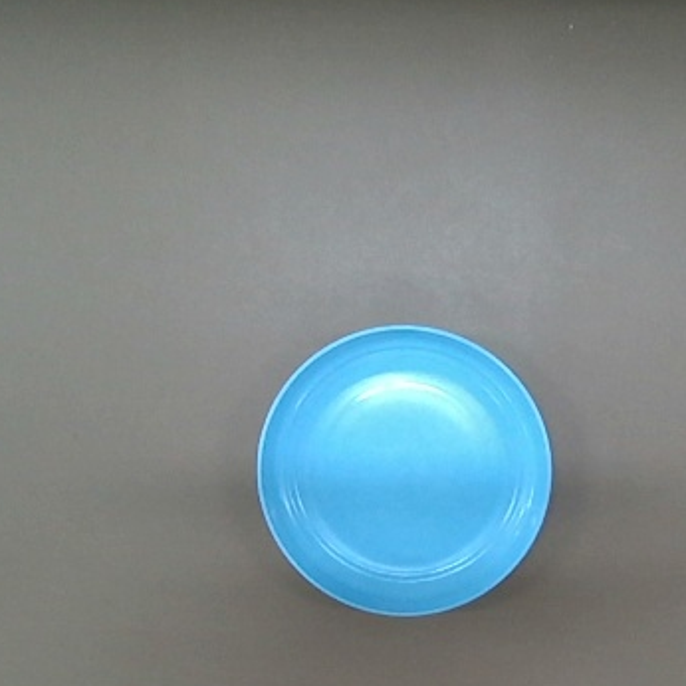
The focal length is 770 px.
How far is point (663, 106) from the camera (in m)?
0.51
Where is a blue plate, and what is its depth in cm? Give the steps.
Pixel: (405, 460)
Endpoints: (258, 470), (550, 470)
Size in the image = 550 − 258 = 292 px
Actual size ≈ 19.6 cm
Distance = focal length × actual size ÷ size in the image = 770 × 19.6 ÷ 292 = 51.7 cm
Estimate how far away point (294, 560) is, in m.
0.53
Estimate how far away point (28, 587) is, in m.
0.55
